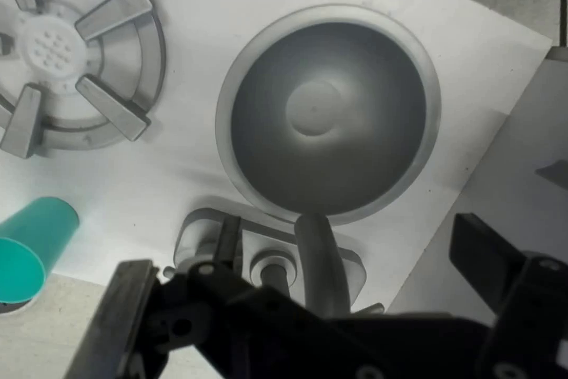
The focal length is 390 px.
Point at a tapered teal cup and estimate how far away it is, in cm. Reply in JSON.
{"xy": [9, 258], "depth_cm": 25.1}
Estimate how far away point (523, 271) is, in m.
0.11
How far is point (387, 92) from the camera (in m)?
0.27
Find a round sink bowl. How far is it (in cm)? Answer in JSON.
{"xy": [329, 108], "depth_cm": 28.6}
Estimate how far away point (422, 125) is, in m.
0.27
